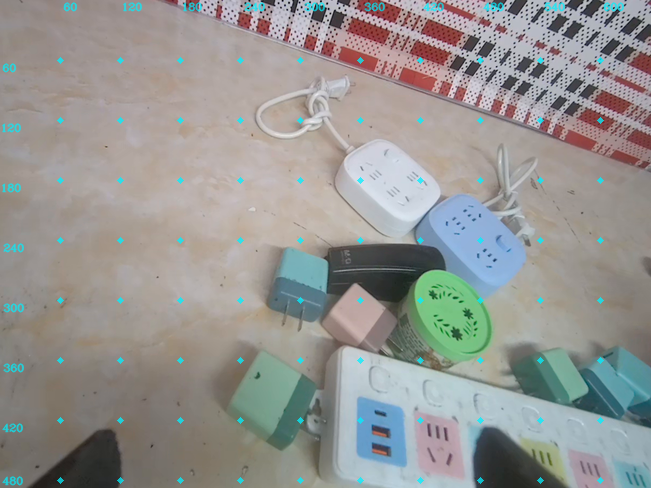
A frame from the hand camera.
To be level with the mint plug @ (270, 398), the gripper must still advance 4.0 inches.
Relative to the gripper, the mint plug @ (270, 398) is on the left.
